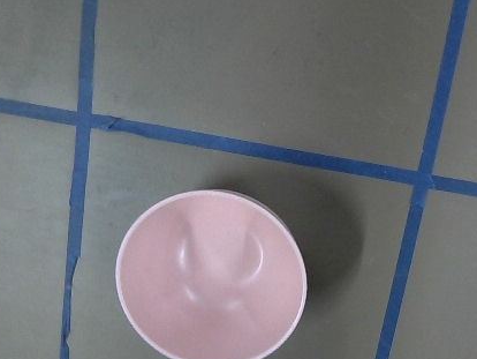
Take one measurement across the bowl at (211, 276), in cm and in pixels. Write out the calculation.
Actual size ≈ 11.9 cm
Edges: (116, 279), (305, 279)
Apparent size = 305 - 116 = 189 px
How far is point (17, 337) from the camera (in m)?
0.41
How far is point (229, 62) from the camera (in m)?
0.35
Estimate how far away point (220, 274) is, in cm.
38.5
